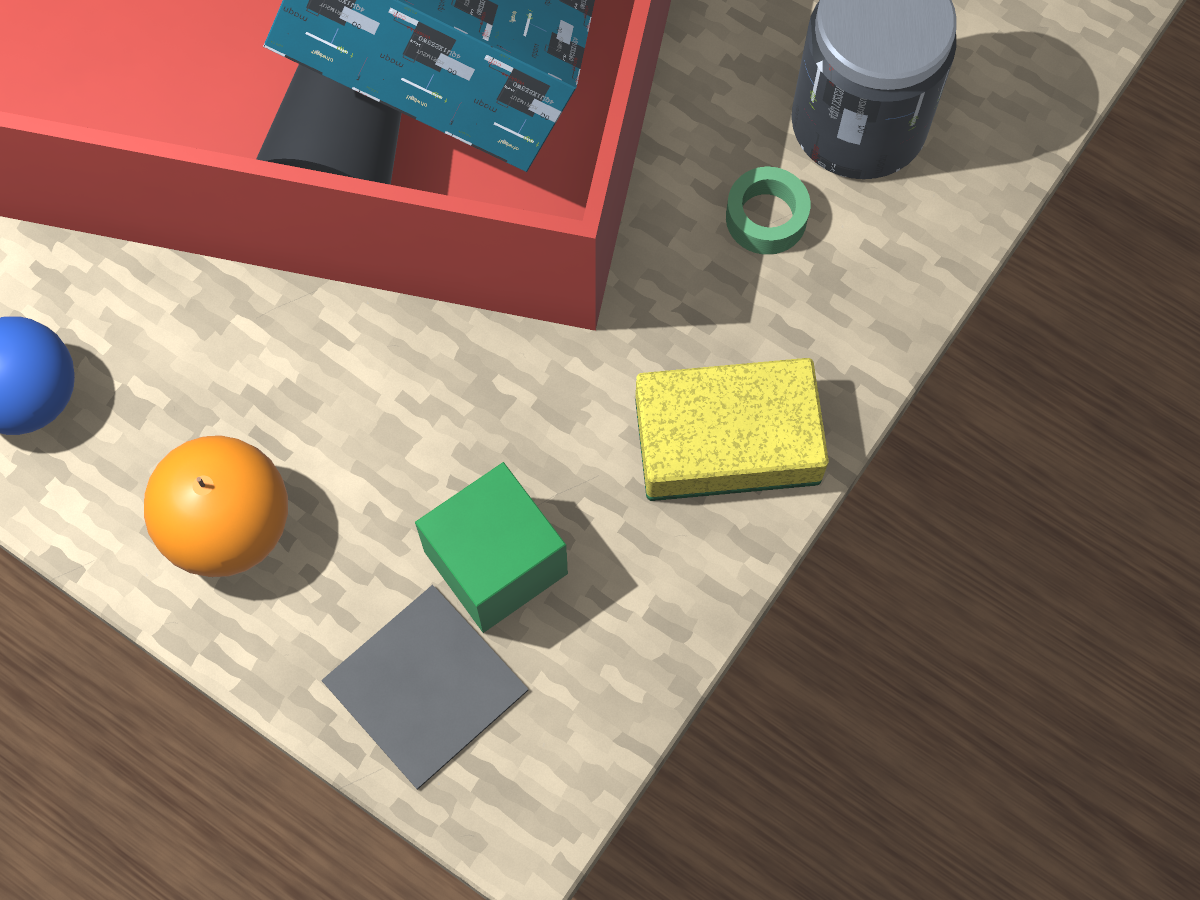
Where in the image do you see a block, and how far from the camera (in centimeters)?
(493, 546), 94.4 centimeters

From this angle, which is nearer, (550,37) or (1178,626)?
(550,37)

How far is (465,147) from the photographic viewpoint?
108.7 cm

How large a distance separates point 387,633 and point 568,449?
0.147 metres

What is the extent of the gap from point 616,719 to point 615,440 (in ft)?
0.531

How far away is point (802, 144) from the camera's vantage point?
108.0cm

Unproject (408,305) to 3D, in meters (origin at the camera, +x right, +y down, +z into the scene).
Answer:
(-0.113, -0.085, 1.055)

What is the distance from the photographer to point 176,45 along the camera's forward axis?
3.647 ft

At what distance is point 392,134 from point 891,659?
97.9cm

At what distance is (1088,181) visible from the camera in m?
2.013

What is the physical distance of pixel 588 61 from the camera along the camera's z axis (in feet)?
3.636

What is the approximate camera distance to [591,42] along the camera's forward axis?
43.81 inches

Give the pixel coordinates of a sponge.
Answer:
(730, 429)

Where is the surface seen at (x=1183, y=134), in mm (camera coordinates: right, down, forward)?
(665, -359, 2034)

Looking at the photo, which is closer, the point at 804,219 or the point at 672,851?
the point at 804,219

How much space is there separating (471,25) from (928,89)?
0.848ft

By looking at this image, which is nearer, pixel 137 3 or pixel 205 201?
pixel 205 201

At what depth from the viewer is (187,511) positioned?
3.079ft

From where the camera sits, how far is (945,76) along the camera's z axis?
100.4cm
